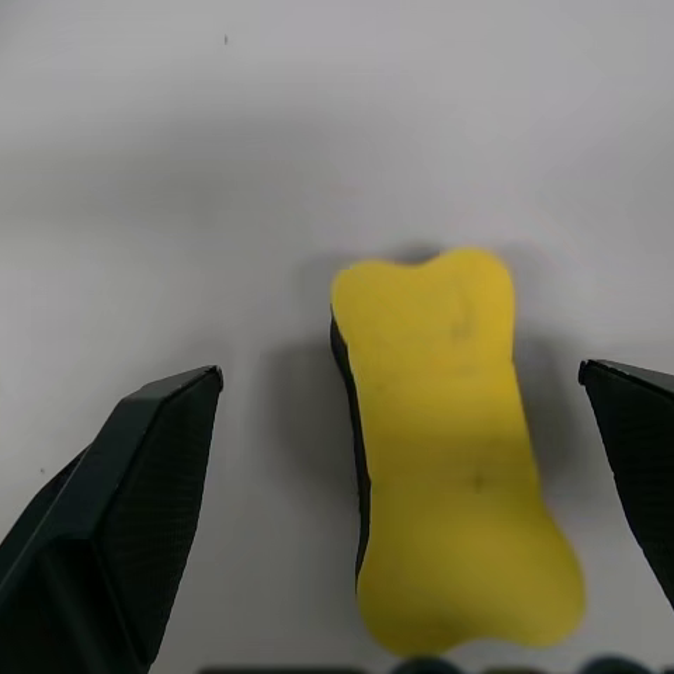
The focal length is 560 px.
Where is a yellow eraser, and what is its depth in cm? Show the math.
Location: (466, 558)
Edges: (439, 256), (474, 638)
Size in the image = √((474 − 439)² + (638 − 256)²) = 384 px
Real size ≈ 6.4 cm
Depth = focal length × real size ÷ size in the image = 560 × 6.4 ÷ 384 = 9.3 cm
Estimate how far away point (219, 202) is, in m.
0.128
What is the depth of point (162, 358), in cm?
11.7
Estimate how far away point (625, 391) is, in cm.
8.6
